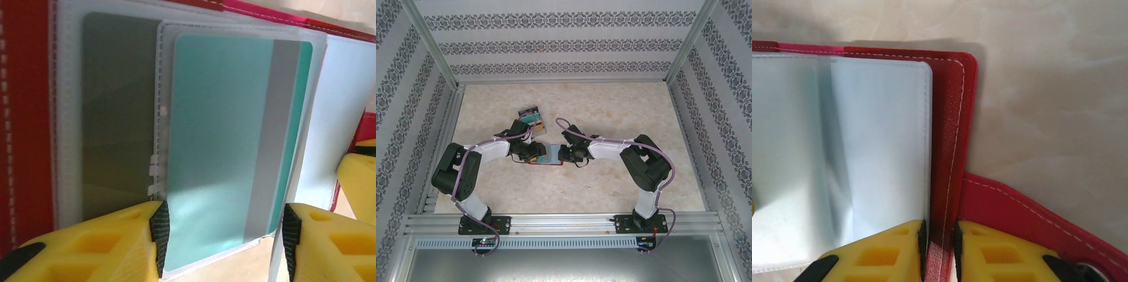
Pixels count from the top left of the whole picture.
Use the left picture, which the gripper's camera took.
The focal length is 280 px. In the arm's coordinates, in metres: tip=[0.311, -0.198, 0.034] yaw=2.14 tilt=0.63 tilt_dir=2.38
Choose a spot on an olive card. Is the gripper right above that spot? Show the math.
Olive card: pixel (118, 117)
Spot straight below the gripper: (210, 200)
Offset right in the image ≈ -0.028 m
Offset up in the image ≈ 0.037 m
Image right, in the arm's axes = (cos(yaw), sin(yaw)) = (cos(2.14), sin(2.14)) = (-0.539, 0.842)
Image up, in the arm's axes = (-sin(yaw), cos(yaw)) = (-0.842, -0.539)
Move = offset right × image right + offset up × image up = -0.028 × (-0.539, 0.842) + 0.037 × (-0.842, -0.539) = (-0.016, -0.044) m
Goal = tip + move = (0.311, -0.198) + (-0.016, -0.044) = (0.295, -0.242) m
Length of the move = √((-0.016)² + (-0.044)²) = 0.047 m
Lined up (within 0.02 m)? 0.047 ≥ 0.02, so no
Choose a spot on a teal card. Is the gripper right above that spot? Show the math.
Teal card: pixel (222, 145)
Spot straight below the gripper: (210, 200)
Offset right in the image ≈ 0.004 m
Offset up in the image ≈ 0.021 m
Image right, in the arm's axes = (cos(yaw), sin(yaw)) = (cos(2.14), sin(2.14)) = (-0.539, 0.842)
Image up, in the arm's axes = (-sin(yaw), cos(yaw)) = (-0.842, -0.539)
Move = offset right × image right + offset up × image up = 0.004 × (-0.539, 0.842) + 0.021 × (-0.842, -0.539) = (-0.020, -0.008) m
Goal = tip + move = (0.311, -0.198) + (-0.020, -0.008) = (0.291, -0.206) m
Length of the move = √((-0.020)² + (-0.008)²) = 0.022 m
Lined up (within 0.02 m)? 0.022 ≥ 0.02, so no
